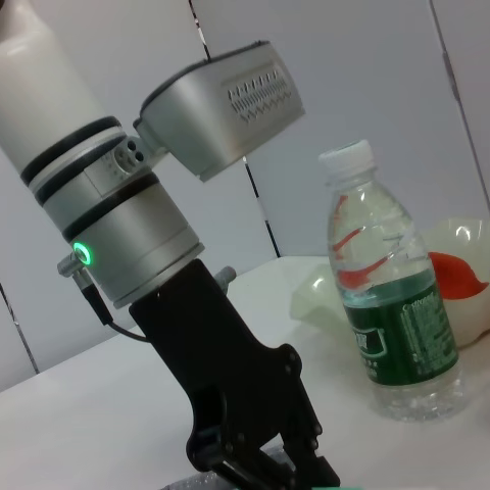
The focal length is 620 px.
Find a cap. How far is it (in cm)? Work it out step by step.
Position in the image: (347, 162)
Endpoints: (326, 169), (372, 152)
Apparent size = sqrt((372 - 326)^2 + (169 - 152)^2) = 49 px
Actual size ≈ 2.8 cm
Distance from the camera = focal length * actual size / apparent size = 620 * 2.8 / 49 = 35.4 cm
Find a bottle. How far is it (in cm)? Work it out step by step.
Position in the image: (383, 271)
Endpoints: (342, 148), (432, 417)
Apparent size = sqrt((432 - 342)^2 + (417 - 148)^2) = 284 px
Actual size ≈ 17.7 cm
Distance from the camera = focal length * actual size / apparent size = 620 * 17.7 / 284 = 38.6 cm
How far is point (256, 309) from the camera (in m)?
0.747
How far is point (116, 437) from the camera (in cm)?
53.0
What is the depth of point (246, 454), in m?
0.291
